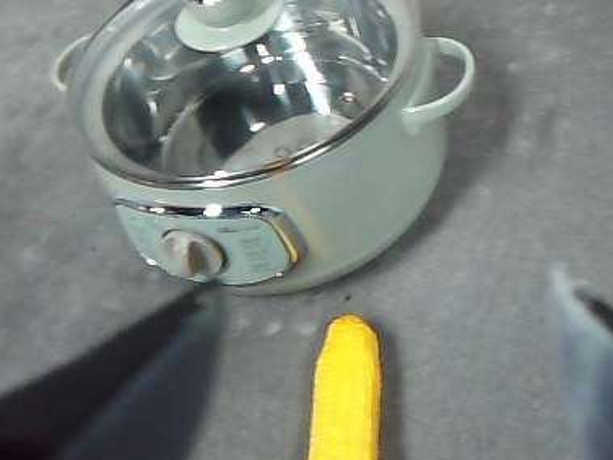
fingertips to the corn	12.3 inches
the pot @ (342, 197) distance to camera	17.4 inches
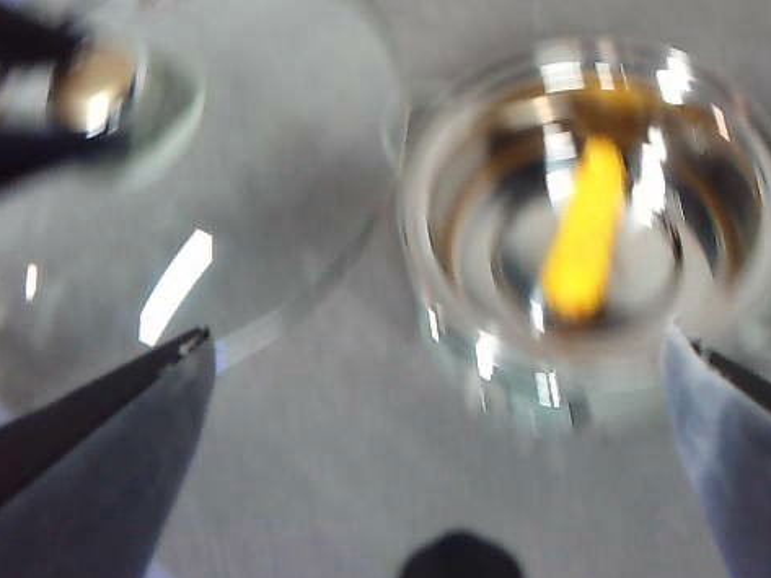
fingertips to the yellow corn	14.9 inches
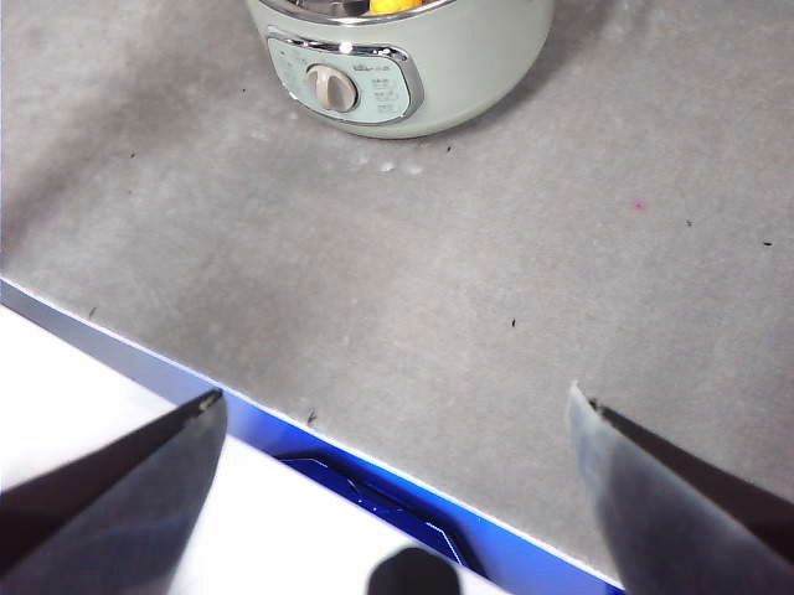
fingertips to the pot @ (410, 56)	12.5 inches
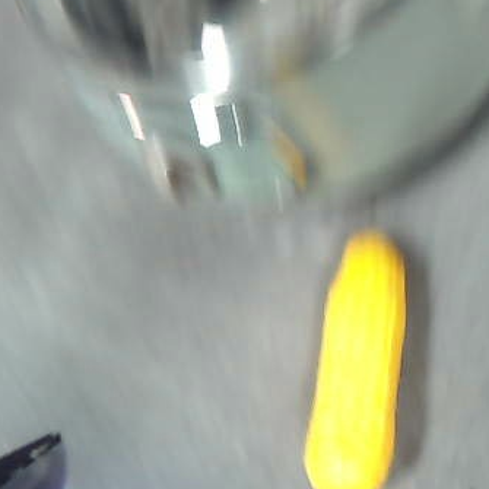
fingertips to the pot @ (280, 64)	7.1 inches
